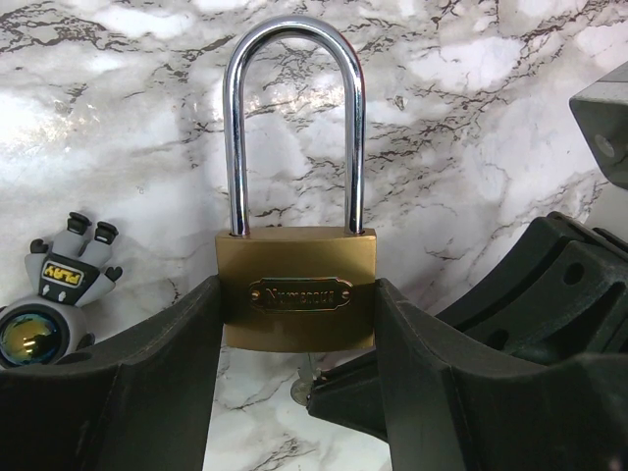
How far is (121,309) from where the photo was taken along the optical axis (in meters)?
0.147

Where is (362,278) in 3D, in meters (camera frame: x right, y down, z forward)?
(0.016, 0.014, 0.138)

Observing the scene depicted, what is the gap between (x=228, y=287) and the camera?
0.453 feet

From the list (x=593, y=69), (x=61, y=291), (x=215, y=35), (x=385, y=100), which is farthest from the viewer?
(x=593, y=69)

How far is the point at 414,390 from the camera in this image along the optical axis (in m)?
0.082

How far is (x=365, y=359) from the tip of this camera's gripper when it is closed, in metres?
0.043

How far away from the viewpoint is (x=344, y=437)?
0.682ft

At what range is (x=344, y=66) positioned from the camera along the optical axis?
13.1 centimetres

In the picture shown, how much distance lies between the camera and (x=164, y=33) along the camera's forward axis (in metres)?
0.135

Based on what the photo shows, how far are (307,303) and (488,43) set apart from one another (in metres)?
0.166

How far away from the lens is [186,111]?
0.468 feet

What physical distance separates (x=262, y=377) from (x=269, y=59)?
5.45 inches

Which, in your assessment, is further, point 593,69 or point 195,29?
point 593,69

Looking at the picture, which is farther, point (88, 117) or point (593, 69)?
point (593, 69)

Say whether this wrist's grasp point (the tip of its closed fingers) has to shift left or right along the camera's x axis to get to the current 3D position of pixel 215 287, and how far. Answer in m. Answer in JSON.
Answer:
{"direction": "left", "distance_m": 0.029}

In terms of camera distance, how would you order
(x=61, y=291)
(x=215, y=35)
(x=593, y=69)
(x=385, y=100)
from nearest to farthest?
(x=61, y=291) < (x=215, y=35) < (x=385, y=100) < (x=593, y=69)

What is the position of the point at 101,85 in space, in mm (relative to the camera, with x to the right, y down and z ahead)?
(-73, -53, 130)

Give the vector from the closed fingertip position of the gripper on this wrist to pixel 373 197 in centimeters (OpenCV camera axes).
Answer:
(3.4, -3.9, 3.6)

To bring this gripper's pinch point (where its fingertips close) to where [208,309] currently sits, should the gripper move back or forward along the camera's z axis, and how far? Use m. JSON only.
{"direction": "back", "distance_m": 0.030}

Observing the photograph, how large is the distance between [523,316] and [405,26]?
0.135 m

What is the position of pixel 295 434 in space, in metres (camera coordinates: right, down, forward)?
(-0.011, 0.098, 0.193)

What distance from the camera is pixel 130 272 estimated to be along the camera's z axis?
14.5 centimetres

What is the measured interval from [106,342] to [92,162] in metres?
0.075

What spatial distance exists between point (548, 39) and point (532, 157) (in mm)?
65

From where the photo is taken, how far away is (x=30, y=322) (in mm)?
118

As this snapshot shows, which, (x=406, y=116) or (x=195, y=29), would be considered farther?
(x=406, y=116)

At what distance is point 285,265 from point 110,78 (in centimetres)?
8.8
